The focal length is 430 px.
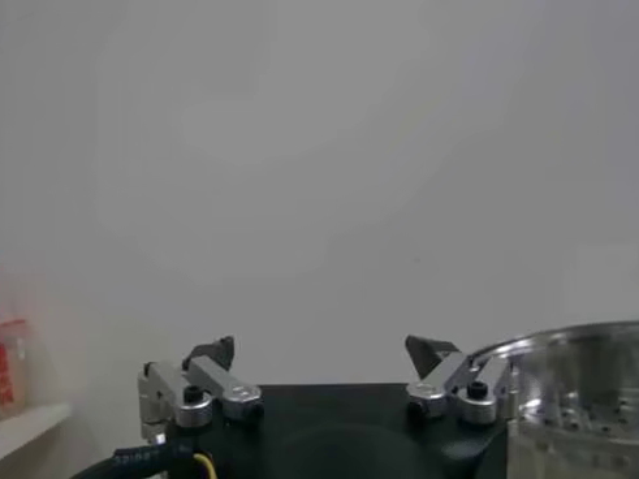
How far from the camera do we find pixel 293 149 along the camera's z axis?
0.663m

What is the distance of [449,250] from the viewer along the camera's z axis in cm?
65.2

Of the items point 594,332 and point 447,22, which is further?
point 447,22

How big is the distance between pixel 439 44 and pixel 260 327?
509mm

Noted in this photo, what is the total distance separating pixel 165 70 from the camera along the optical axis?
67.2 centimetres

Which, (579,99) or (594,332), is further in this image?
(579,99)

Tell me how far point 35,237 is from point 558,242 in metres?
0.821

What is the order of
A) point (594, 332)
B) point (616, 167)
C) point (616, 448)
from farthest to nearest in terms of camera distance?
point (616, 167)
point (594, 332)
point (616, 448)

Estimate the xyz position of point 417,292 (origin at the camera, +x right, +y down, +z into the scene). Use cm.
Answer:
(14.6, 8.0, 65.2)

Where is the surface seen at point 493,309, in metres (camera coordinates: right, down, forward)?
(0.260, 0.104, 0.648)

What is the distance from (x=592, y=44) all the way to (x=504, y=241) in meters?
0.315

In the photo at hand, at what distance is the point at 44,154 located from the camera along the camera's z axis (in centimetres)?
67.8

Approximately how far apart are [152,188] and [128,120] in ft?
0.385

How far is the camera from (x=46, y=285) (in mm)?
675

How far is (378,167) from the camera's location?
2.157 feet

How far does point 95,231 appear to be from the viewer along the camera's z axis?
0.673m

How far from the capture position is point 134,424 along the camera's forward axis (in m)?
0.662

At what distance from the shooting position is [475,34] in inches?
25.72

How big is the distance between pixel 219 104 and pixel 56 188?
0.987ft

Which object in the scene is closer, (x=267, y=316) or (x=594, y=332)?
(x=594, y=332)

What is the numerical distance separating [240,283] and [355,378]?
0.753 feet

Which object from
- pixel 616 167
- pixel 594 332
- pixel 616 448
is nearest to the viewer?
pixel 616 448

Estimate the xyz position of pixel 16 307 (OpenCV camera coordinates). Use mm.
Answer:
(-502, 113, 677)
